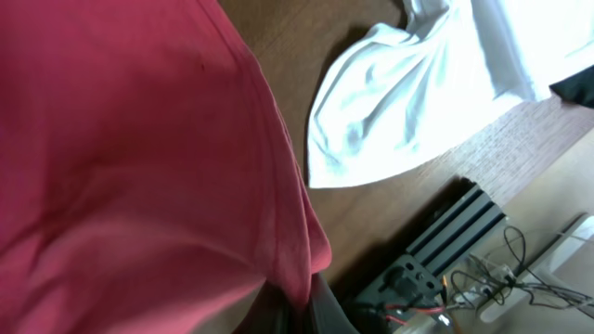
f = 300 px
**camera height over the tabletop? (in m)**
It's 0.31 meters up.

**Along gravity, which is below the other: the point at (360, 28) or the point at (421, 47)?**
The point at (360, 28) is lower.

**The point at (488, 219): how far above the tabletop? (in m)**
Its height is 0.02 meters.

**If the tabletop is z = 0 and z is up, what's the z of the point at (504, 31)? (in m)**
Its height is 0.02 meters.

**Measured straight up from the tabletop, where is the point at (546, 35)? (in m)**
It's 0.02 meters up.

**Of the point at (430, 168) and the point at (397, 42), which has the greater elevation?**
The point at (397, 42) is higher.

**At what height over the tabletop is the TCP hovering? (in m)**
The tips are 0.22 meters up.

